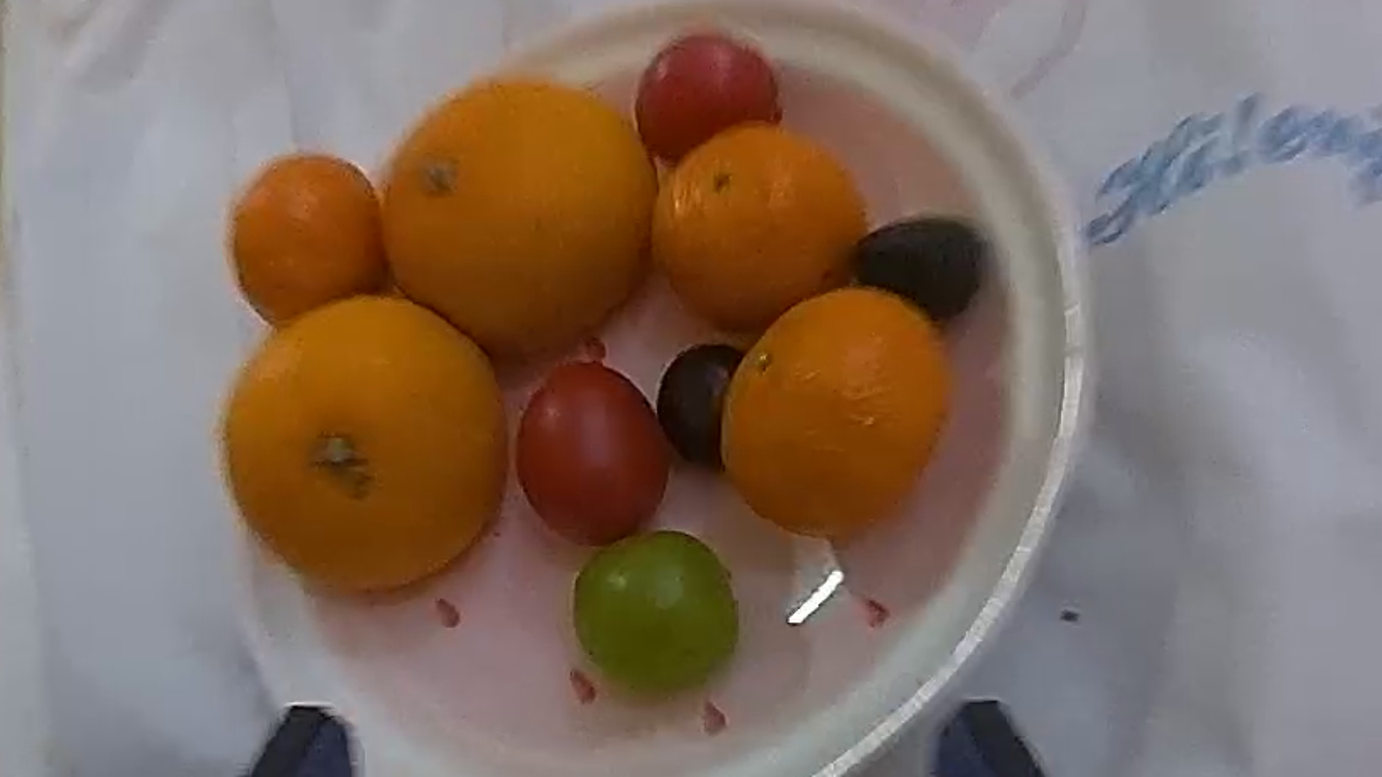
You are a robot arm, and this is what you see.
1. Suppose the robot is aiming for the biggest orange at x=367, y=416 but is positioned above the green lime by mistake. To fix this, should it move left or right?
Left
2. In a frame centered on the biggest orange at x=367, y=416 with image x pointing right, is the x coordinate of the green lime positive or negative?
Positive
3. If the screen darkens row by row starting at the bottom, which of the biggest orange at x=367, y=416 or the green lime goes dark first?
The green lime
